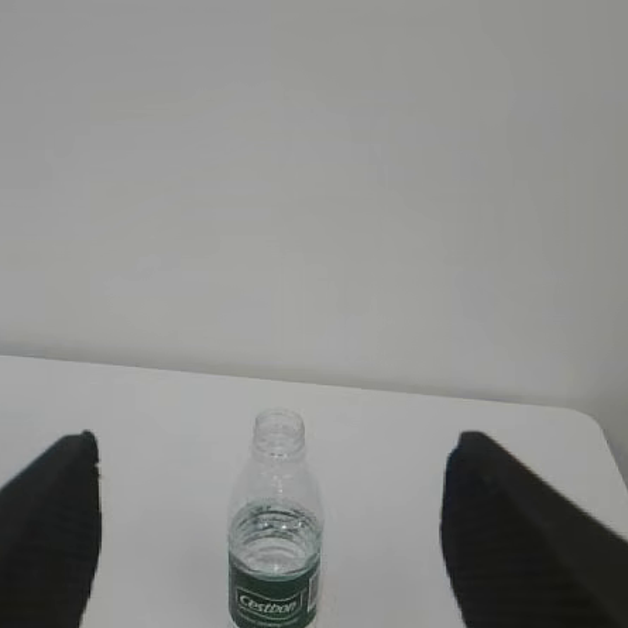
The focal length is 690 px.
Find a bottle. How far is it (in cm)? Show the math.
Location: (275, 544)
Edge pixels: (226, 534), (322, 534)
Span in the image = 322 − 226 = 96 px
Real span ≈ 5.9 cm
Depth = focal length × real span ÷ span in the image = 690 × 5.9 ÷ 96 = 42.4 cm
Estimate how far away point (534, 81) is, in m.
0.571
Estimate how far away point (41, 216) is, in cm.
70.2
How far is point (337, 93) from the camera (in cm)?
59.9
